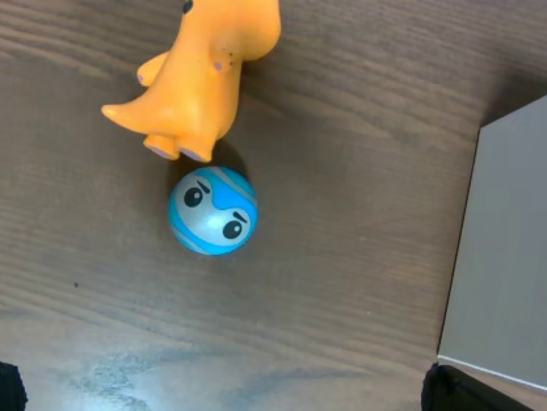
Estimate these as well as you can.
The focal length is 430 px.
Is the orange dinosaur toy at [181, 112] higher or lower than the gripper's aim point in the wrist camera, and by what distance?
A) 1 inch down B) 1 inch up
B
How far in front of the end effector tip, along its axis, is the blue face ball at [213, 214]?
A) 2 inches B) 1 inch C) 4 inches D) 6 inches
D
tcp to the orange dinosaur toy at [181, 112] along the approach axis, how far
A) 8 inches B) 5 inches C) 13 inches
A
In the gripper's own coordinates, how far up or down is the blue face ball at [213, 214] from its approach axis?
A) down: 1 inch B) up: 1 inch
A
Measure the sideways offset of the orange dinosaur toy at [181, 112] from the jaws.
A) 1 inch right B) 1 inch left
B
